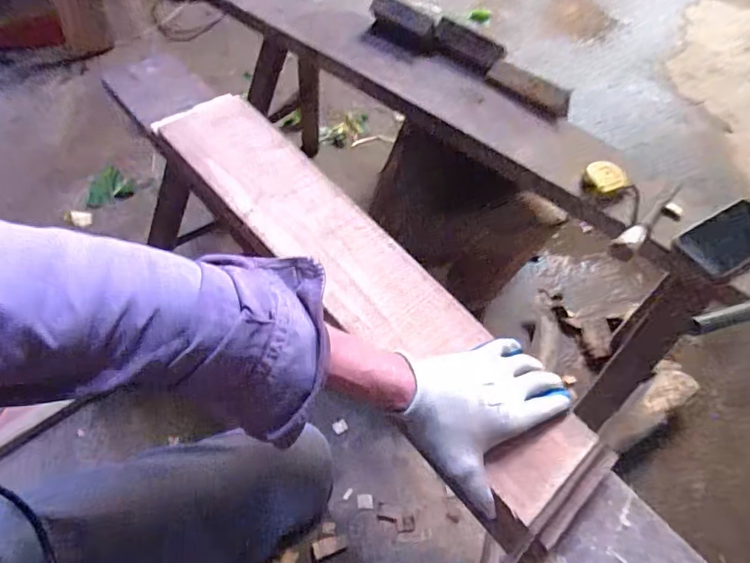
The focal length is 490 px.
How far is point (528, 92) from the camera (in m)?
0.794
